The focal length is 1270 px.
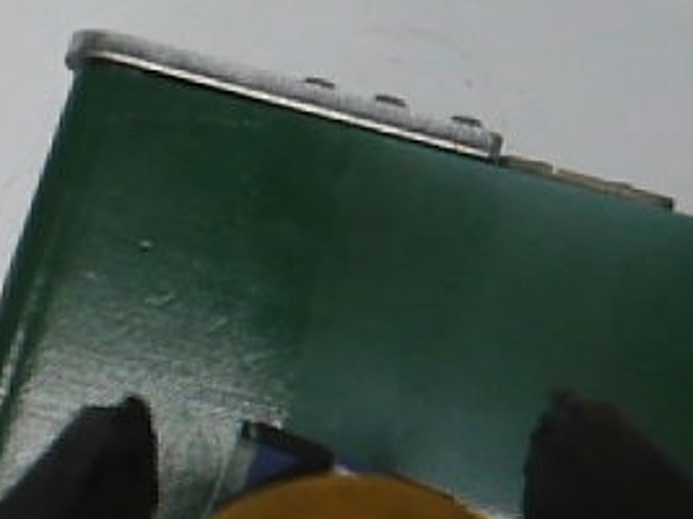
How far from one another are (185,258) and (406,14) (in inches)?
4.42

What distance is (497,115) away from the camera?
0.303 metres

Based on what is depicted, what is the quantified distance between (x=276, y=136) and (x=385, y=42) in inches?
3.42

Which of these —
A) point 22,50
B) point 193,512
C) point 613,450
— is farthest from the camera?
point 22,50

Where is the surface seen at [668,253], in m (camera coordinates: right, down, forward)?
(0.057, -0.001, 0.227)

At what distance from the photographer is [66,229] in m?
0.221

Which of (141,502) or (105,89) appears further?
(105,89)

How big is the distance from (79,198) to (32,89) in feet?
0.274

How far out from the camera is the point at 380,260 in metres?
0.224

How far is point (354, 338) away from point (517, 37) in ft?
0.383

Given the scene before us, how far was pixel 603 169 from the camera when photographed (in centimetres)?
30.2

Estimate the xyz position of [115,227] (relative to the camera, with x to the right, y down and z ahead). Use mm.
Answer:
(-40, -6, 221)

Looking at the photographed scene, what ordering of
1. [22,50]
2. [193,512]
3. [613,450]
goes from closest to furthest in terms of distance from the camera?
[613,450] < [193,512] < [22,50]

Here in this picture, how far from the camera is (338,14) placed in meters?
0.306

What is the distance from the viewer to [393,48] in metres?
0.305

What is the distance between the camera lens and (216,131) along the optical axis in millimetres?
226

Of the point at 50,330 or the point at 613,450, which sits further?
the point at 50,330

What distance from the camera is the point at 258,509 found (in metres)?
0.113

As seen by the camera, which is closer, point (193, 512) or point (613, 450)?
point (613, 450)

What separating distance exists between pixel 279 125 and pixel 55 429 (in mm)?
65

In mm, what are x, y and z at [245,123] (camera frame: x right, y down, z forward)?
(-18, -24, 227)

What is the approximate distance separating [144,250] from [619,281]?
0.275 feet

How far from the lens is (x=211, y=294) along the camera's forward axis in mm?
221
